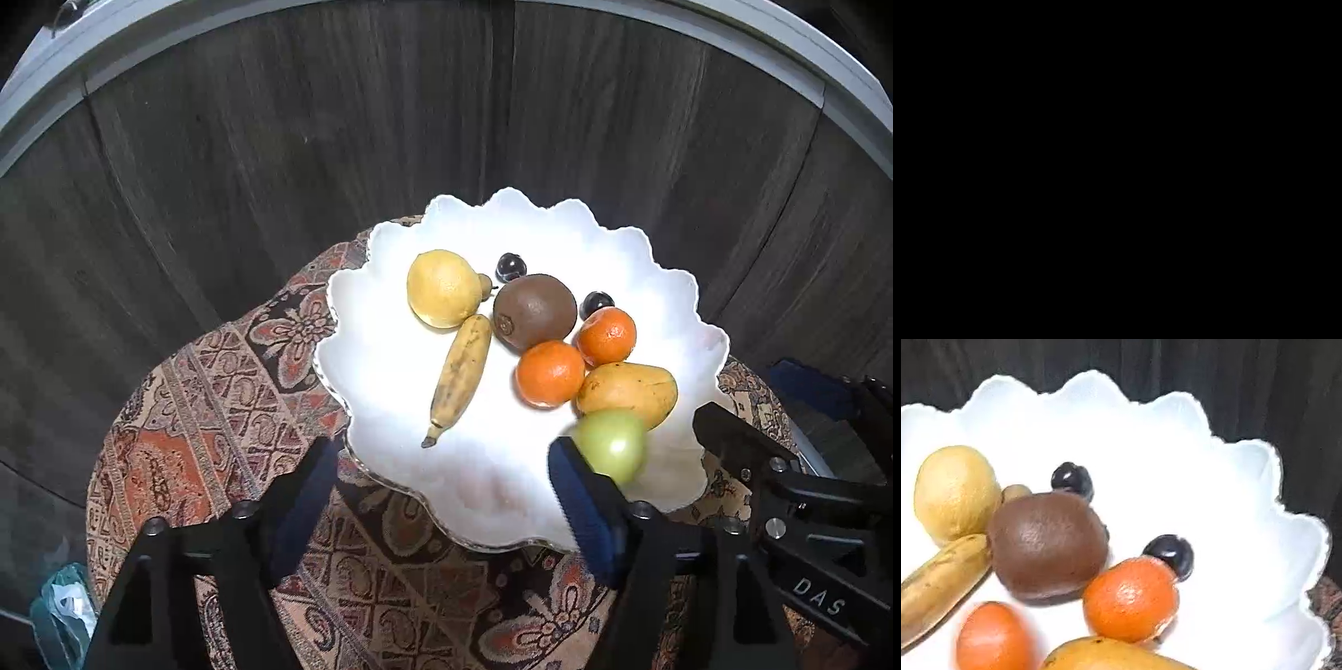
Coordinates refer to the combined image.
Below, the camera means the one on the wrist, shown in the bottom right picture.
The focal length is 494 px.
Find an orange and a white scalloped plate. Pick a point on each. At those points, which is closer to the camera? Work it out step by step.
Orange: pixel (995, 648), depth ≈ 20.8 cm
White scalloped plate: pixel (1096, 385), depth ≈ 29.8 cm
Depths: 20.8 < 29.8
Closer: orange
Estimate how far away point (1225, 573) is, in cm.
26.0
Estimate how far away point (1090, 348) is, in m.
0.463
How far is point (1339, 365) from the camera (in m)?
0.280
